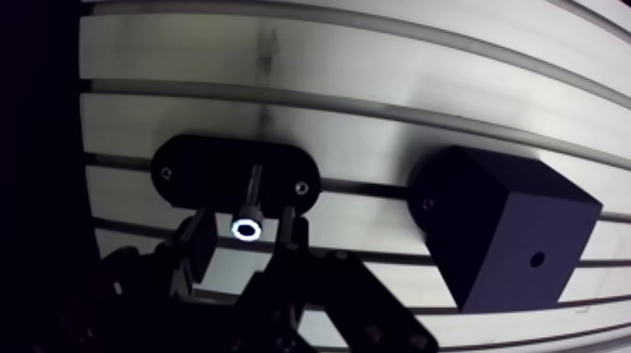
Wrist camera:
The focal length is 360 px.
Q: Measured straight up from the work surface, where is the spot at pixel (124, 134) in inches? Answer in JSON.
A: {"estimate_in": 0.0}
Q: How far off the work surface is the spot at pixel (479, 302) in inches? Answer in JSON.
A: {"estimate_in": 2.8}
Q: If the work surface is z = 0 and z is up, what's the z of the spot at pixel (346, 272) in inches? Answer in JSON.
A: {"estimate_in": 4.2}
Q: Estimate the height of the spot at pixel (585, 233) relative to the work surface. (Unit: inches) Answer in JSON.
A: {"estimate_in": 2.8}
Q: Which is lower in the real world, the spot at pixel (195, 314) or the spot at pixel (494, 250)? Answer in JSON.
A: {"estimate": "spot at pixel (494, 250)"}
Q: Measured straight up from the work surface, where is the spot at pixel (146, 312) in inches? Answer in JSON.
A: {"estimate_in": 5.2}
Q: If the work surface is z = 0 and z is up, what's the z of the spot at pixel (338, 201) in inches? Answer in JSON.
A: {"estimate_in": 0.0}
